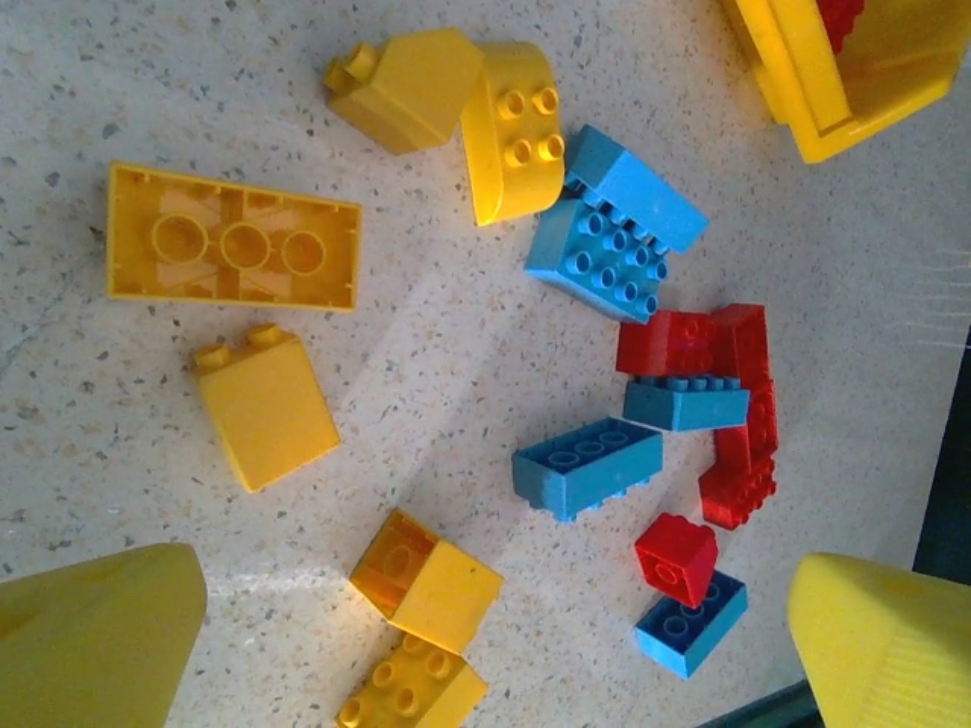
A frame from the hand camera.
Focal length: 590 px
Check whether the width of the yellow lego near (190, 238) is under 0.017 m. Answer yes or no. no
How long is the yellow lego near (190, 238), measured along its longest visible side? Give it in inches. 2.5
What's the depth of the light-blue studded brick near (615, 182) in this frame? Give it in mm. 225
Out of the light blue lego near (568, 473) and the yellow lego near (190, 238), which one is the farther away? light blue lego
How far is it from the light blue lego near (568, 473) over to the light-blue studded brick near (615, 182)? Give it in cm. 11.4
